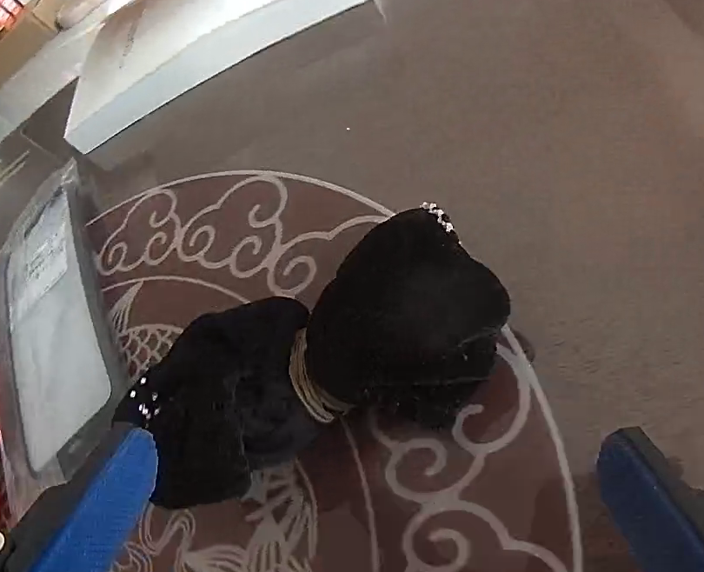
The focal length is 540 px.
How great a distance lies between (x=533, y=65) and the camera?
182 mm

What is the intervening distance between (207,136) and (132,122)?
0.076 meters

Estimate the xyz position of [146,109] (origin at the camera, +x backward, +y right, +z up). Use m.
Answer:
(-0.288, -0.122, 0.103)

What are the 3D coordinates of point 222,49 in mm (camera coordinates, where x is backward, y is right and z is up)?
(-262, -71, 126)

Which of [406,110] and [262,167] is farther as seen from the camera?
[262,167]

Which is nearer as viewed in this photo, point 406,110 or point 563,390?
point 563,390

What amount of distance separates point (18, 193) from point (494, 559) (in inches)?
15.52

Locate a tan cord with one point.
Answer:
(305, 382)

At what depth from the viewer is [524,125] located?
0.174m

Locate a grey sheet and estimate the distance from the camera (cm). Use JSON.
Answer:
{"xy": [52, 339], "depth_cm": 22.7}

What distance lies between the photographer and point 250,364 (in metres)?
0.138

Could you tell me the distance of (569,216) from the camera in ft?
0.503

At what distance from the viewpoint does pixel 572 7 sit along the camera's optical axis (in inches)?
7.31

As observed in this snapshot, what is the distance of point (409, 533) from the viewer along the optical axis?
0.450ft

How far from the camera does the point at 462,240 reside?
0.548 ft

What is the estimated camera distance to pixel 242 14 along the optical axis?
9.68 inches

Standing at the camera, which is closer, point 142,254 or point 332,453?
point 332,453

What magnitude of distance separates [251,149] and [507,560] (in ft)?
0.631

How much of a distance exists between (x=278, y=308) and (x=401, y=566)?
8.1 centimetres
